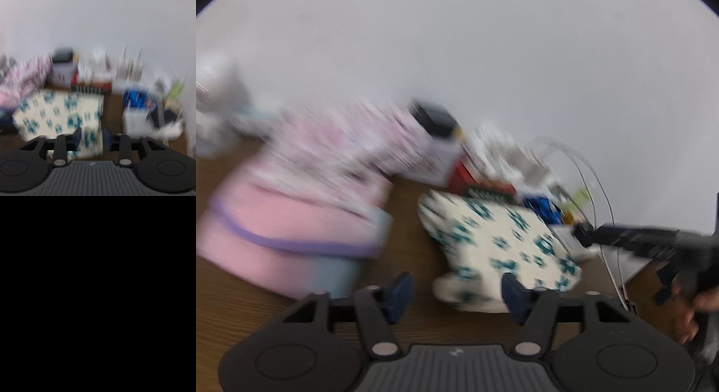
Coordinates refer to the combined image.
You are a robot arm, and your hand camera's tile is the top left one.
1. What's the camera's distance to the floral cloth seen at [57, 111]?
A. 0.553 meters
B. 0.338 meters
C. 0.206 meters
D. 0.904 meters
C
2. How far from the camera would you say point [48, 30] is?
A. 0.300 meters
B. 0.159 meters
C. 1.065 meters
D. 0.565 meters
A
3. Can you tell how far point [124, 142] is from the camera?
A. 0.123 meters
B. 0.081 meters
B
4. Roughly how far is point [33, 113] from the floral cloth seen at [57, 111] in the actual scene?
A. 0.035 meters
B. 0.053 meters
B
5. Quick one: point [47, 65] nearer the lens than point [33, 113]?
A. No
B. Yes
A
